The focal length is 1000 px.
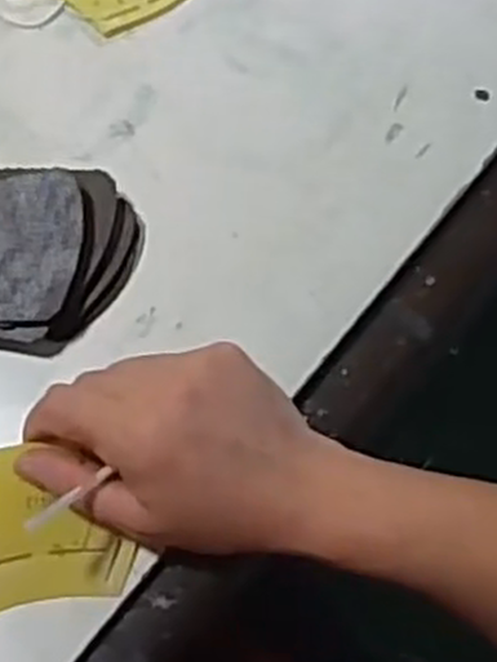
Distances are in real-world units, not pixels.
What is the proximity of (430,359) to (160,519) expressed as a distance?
169 millimetres

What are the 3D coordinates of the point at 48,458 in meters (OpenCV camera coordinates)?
(-0.085, 0.054, 0.417)

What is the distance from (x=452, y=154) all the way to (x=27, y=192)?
0.212 meters

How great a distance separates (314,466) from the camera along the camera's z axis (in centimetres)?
42.0

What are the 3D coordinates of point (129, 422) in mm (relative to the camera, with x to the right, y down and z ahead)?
(-48, 37, 396)

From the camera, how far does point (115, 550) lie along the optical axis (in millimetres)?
431

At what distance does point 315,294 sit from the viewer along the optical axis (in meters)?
0.485

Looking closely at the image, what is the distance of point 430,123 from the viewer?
519mm

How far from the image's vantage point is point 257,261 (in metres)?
0.488

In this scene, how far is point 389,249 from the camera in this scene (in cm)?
49.4

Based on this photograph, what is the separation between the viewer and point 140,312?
0.472 metres

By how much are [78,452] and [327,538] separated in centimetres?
11.0

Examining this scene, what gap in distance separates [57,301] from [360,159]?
6.74 inches

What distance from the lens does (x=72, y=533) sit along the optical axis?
1.410 feet

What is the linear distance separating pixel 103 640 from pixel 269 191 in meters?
0.229

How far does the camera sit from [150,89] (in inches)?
20.25

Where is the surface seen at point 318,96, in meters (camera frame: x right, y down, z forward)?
(0.035, -0.120, 0.523)
